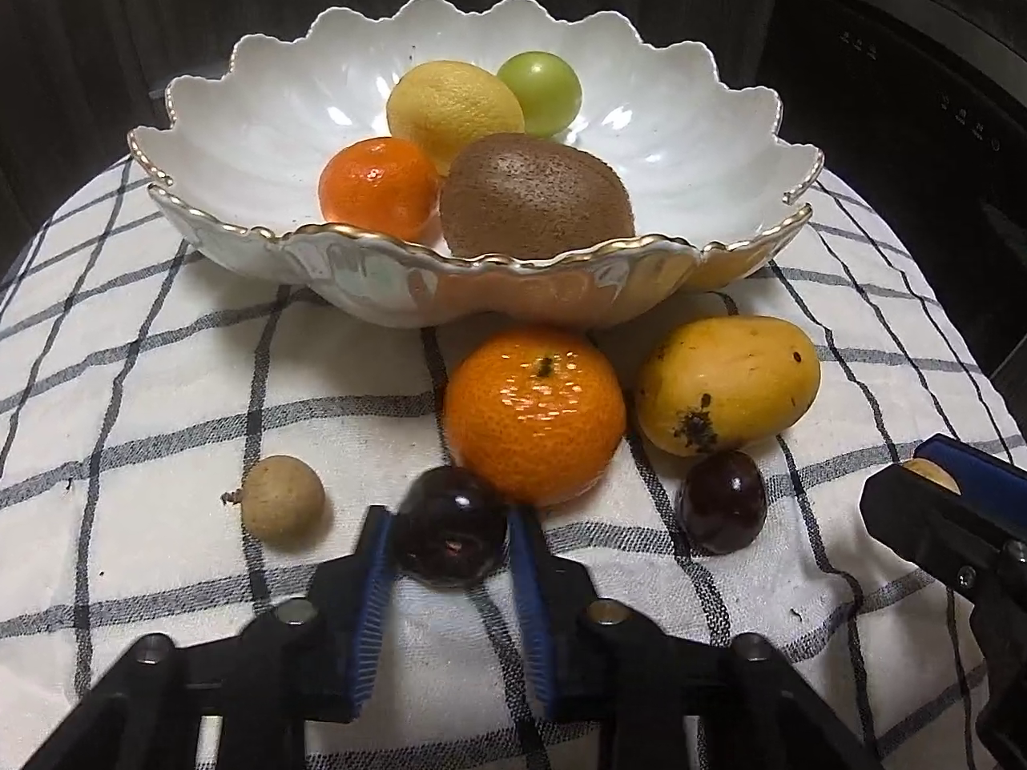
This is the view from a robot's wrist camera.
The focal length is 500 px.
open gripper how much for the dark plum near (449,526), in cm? around 2.6 cm
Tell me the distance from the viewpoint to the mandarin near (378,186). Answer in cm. around 16.2 cm
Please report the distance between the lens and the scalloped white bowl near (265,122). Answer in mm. around 219 mm
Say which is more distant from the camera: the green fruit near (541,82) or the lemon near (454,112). the green fruit
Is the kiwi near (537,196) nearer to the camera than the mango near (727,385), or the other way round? the mango
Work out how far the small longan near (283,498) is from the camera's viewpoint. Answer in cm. around 11.5 cm
